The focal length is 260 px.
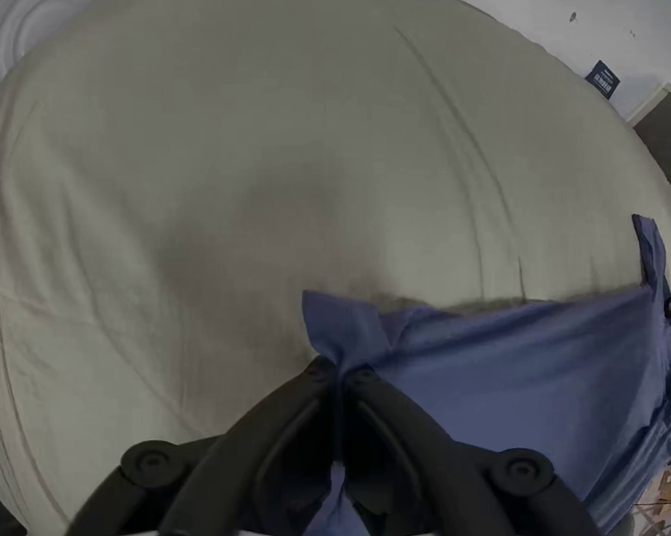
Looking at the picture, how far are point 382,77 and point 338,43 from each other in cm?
6.6

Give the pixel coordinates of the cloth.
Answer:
(344, 334)

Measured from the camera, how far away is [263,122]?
5.72 inches

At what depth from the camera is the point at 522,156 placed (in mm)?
185

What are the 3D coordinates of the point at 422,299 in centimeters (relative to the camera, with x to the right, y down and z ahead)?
(4.5, 1.7, 13.2)

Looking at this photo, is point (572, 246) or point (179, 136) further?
point (572, 246)

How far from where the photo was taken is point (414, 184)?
15.0 cm

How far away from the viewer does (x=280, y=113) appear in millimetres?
150

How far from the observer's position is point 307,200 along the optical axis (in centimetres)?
13.6

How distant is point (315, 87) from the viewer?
0.163 metres

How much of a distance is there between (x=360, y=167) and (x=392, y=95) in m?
0.086

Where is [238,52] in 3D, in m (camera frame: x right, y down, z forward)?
(-0.086, -0.186, 0.166)

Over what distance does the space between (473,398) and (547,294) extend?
0.297 ft

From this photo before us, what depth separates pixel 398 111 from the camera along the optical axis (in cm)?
16.9

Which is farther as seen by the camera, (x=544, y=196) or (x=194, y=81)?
(x=544, y=196)

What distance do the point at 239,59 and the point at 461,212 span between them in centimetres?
21.2

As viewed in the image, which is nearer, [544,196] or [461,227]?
[461,227]

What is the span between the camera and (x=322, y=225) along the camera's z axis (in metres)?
0.135
